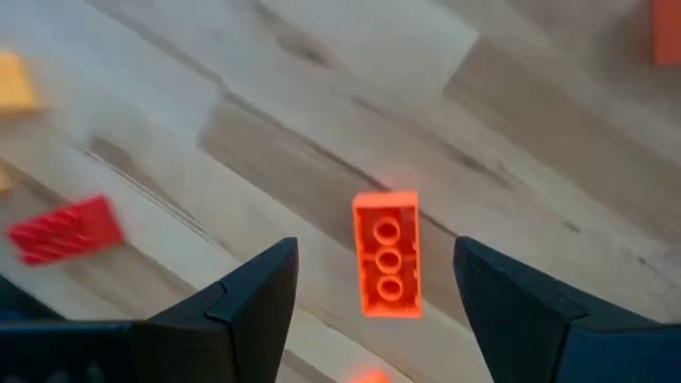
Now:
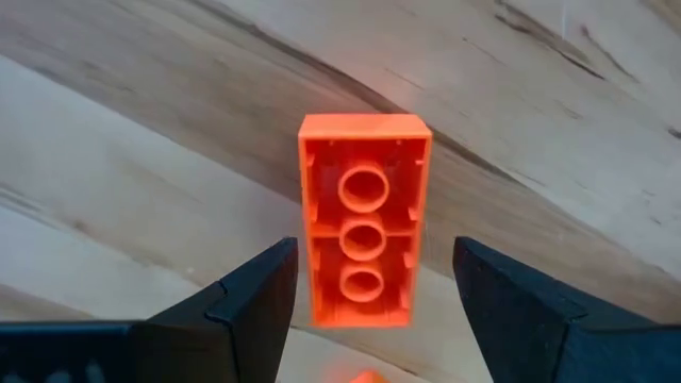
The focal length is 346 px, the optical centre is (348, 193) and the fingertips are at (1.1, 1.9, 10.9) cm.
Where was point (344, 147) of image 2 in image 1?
[375, 211]
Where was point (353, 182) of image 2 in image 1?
[381, 229]
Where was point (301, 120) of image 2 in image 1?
[354, 198]
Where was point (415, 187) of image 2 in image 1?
[413, 232]
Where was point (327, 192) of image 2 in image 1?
[368, 235]
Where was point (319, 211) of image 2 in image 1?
[364, 245]
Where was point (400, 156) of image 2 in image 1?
[403, 216]
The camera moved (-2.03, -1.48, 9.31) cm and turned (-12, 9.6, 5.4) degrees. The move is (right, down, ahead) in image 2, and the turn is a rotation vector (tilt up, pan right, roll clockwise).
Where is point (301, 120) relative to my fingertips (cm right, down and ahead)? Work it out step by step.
Same point in image 1: (354, 198)
Lens distortion: small
Corrected for the turn = (354, 198) rotated by (12, -9.6, -5.4) degrees = (292, 126)
Shift in x = 292 − 301 = -9 px, too small to triangulate
Estimated depth ≈ 10.6 cm
Right of the camera = (x − centre x) × depth / focal length = (301 − 348) × 10.6 / 346 = -1.4 cm
Down from the camera = (y − centre y) × depth / focal length = (120 − 193) × 10.6 / 346 = -2.2 cm
From the fingertips = (right, down, depth) − fingertips = (-1.4, -2.2, 10.6) − (1.1, 1.9, 10.9) = (-2.5, -4.1, -0.3) cm
Between the fingers? no
